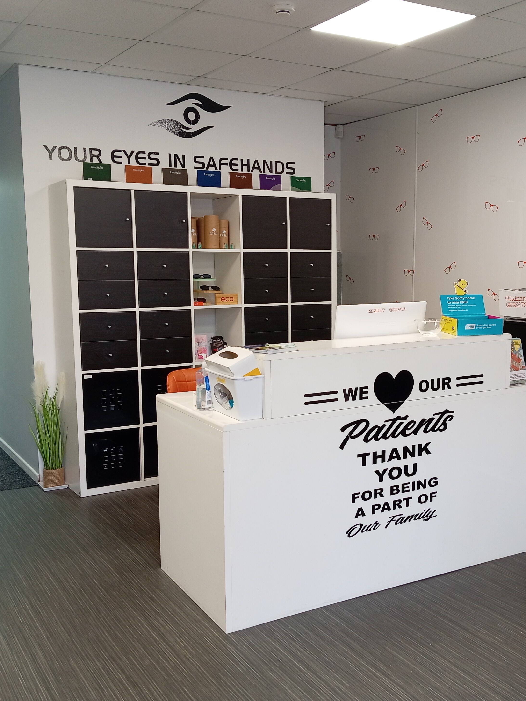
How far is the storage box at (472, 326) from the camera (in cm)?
353.3
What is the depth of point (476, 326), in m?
3.496
